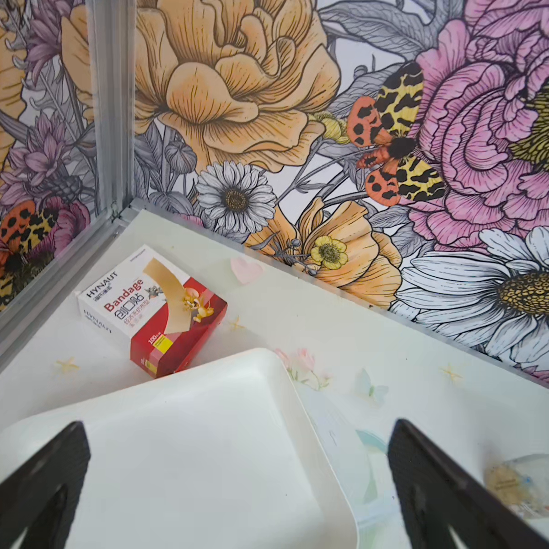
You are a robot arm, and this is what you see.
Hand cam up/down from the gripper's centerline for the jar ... down
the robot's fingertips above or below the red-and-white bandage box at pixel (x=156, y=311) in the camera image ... below
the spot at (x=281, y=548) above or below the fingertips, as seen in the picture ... below
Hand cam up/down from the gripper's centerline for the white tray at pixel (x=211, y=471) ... down
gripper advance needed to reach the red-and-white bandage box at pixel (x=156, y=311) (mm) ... 219
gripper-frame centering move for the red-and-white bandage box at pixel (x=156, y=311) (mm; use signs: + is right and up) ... [-95, -107]
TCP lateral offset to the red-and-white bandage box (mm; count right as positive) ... -95
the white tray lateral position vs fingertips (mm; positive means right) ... -30
